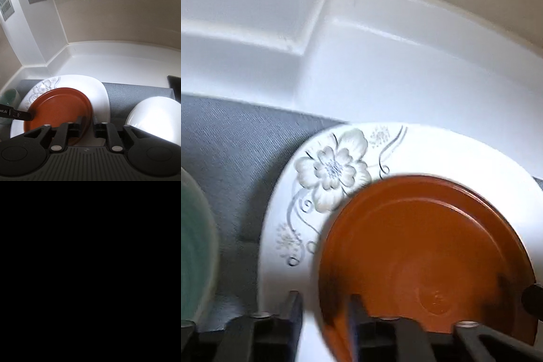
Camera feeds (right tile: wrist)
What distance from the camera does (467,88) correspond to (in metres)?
0.35

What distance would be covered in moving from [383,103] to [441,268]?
0.512ft

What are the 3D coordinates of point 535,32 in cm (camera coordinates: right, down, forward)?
(19.9, -17.3, 34.6)

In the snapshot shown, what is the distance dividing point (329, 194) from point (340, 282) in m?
0.05

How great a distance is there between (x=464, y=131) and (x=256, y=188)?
0.634 feet

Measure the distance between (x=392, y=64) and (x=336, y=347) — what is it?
0.27m

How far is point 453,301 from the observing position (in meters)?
0.19

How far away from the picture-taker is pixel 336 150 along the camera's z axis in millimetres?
213

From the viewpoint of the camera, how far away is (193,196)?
0.522 feet

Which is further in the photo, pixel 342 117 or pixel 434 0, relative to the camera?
pixel 434 0

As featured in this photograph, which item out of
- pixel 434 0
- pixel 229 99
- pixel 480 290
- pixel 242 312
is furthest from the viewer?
pixel 434 0

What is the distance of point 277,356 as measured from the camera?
0.09 m

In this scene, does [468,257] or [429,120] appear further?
[429,120]

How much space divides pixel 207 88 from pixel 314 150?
0.11 metres

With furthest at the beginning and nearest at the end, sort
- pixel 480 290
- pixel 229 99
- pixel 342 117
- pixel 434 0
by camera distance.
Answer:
pixel 434 0
pixel 342 117
pixel 229 99
pixel 480 290

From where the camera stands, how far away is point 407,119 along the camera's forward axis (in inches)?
11.81

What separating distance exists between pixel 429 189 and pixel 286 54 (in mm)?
137

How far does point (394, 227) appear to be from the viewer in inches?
8.05

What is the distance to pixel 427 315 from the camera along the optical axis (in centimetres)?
18.4

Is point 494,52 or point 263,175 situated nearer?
point 263,175

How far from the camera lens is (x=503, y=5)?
328 millimetres

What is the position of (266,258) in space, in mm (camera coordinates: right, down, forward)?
(-47, 38, 168)

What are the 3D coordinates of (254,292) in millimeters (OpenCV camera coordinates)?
(-60, 62, 187)
